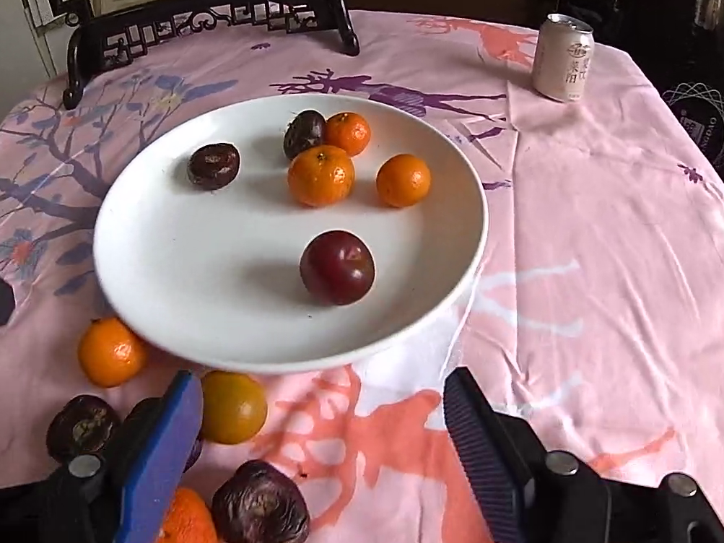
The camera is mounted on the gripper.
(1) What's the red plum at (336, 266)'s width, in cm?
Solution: Just about 4.0 cm.
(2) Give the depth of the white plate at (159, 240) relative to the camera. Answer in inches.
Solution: Close to 11.5 in.
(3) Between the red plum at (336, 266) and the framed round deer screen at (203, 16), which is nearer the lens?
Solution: The red plum, I think.
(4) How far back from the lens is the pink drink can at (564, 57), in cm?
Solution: Maybe 38.5 cm.
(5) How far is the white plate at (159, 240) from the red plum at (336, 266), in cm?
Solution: 13.8 cm or so.
